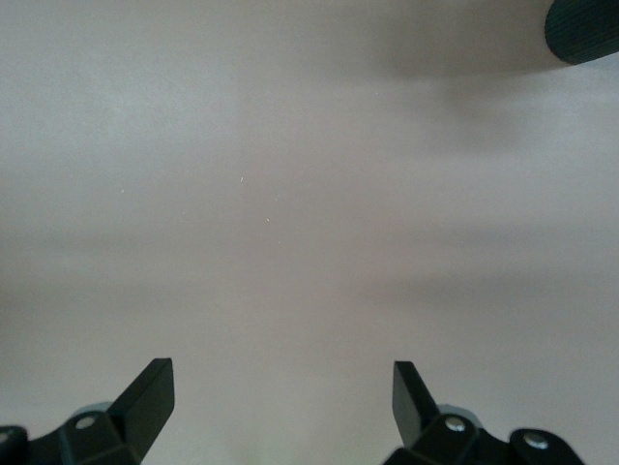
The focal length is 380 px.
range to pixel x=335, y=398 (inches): 23.6
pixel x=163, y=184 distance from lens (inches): 20.9
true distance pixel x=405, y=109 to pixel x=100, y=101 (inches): 16.4
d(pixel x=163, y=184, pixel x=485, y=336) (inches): 20.8
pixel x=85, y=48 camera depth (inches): 19.4
